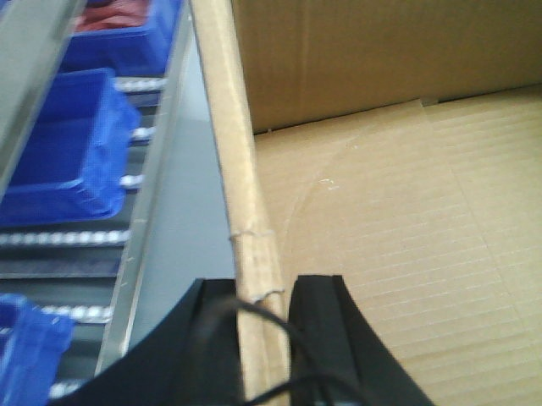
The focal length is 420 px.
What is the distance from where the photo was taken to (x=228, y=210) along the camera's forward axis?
0.11 meters

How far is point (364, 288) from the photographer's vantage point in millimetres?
287

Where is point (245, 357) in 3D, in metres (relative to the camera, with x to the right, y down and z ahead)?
(-0.003, 0.036, 0.088)

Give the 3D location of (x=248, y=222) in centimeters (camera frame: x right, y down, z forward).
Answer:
(-0.3, 1.0, 10.5)

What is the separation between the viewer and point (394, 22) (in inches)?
10.45

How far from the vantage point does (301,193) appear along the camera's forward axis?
326 mm

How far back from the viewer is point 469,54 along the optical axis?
0.30 m

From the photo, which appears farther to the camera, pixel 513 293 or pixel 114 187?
pixel 114 187

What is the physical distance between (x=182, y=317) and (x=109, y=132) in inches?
38.27

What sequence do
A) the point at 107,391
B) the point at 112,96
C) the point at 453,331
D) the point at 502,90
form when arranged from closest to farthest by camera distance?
the point at 107,391 < the point at 453,331 < the point at 502,90 < the point at 112,96

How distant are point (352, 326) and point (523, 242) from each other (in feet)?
0.85

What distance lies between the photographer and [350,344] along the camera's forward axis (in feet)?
0.27

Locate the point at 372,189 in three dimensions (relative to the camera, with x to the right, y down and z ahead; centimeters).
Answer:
(8.3, 0.3, 31.4)

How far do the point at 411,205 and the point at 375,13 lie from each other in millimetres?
136

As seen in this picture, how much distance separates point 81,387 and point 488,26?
310mm

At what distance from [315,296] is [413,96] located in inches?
10.96

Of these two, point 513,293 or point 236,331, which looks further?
point 513,293

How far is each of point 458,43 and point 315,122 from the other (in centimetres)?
11.5

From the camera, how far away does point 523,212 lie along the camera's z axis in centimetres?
29.7

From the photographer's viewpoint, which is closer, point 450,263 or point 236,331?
point 236,331

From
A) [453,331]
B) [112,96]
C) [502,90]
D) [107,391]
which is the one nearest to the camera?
[107,391]

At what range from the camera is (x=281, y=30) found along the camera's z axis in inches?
10.01

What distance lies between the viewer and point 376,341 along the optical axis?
0.276 feet
